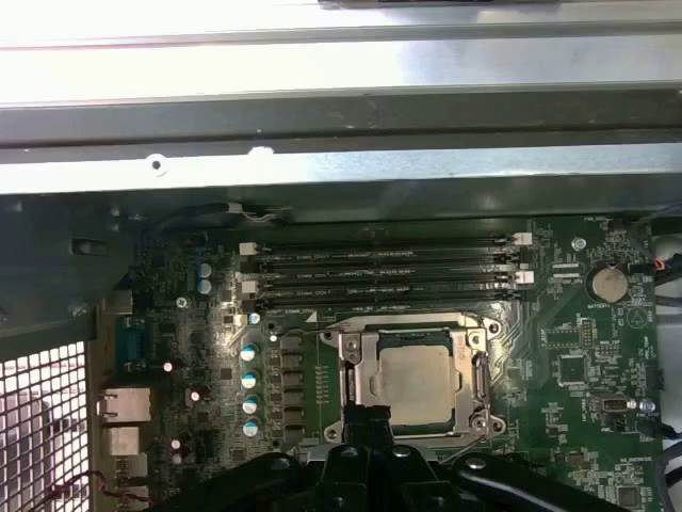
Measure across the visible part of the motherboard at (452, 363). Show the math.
True size ≈ 30.5 cm
Edges: (116, 363), (656, 363)
Size in the image = 656 - 116 = 540 px
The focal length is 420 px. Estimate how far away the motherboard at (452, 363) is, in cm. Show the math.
Distance = focal length · true size / size in the image = 420 · 30.5 / 540 = 23.7 cm
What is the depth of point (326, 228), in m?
0.240
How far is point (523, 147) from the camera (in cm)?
9.3
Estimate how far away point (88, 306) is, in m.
0.178
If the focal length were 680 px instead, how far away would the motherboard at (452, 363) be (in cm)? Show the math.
Distance = focal length · true size / size in the image = 680 · 30.5 / 540 = 38.4 cm
